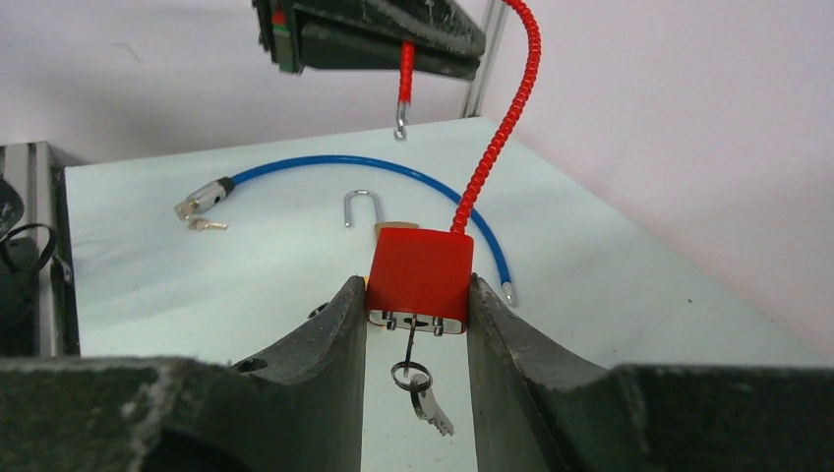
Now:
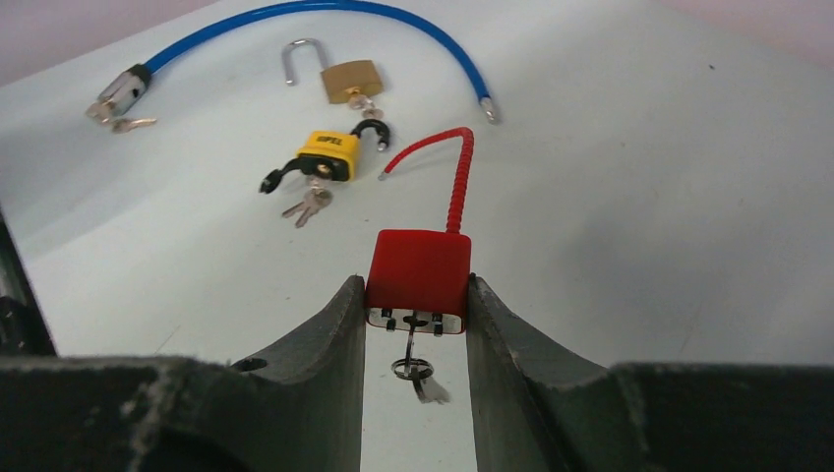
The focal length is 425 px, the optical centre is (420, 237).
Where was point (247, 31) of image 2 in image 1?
[318, 170]
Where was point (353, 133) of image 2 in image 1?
hidden
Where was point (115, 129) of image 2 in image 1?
[191, 225]
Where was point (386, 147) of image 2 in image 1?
hidden
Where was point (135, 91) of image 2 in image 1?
[217, 198]
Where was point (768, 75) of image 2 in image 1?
[733, 318]
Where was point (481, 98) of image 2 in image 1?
[503, 282]
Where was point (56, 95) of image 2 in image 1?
[148, 182]
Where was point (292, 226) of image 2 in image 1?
hidden
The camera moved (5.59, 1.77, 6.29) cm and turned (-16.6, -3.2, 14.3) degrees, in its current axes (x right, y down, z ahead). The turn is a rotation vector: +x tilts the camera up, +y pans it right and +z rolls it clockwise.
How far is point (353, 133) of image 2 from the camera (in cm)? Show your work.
In image 1: hidden, so can't triangulate
Estimated depth ≈ 38.8 cm
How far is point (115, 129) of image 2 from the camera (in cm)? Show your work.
In image 1: (191, 225)
Lens distortion: small
Corrected for the turn = (191, 225) rotated by (16.6, 3.2, -14.3) degrees = (203, 157)
Disparity in x = 203 − 115 = 88 px
Pixels from centre = 203 − 420 = -217 px
Depth = (focal length × move right − pixels from centre × move ahead) / disparity = (425 × 5.59 − (-217) × 6.29) / 88 = (2375.75 − (-1364.93)) / 88 = 3740.68 / 88 = 42.5 cm
